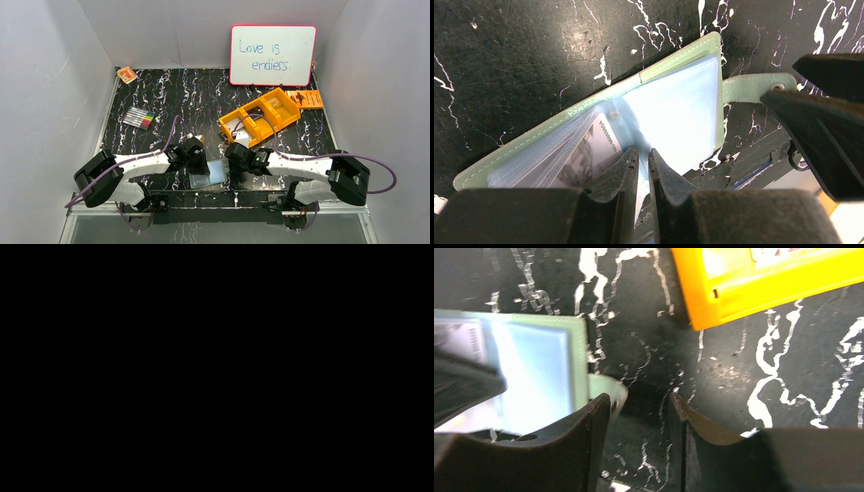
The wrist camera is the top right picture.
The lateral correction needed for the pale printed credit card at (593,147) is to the left.
